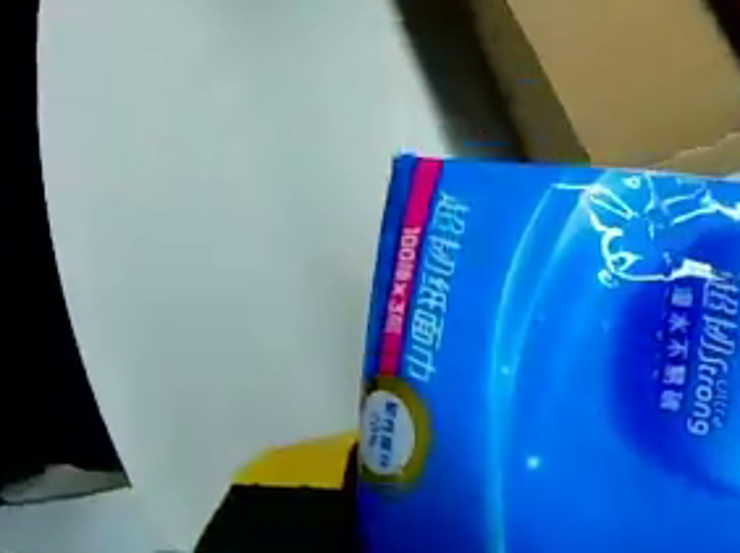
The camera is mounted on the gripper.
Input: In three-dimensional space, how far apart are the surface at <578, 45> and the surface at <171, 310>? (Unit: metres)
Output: 0.245
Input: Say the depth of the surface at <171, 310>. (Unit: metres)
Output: 0.268
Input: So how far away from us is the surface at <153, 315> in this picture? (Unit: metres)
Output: 0.269
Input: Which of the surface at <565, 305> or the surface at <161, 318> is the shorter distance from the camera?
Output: surface at <565, 305>
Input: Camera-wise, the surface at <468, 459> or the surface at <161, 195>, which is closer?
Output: surface at <468, 459>
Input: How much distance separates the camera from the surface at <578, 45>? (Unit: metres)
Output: 0.246
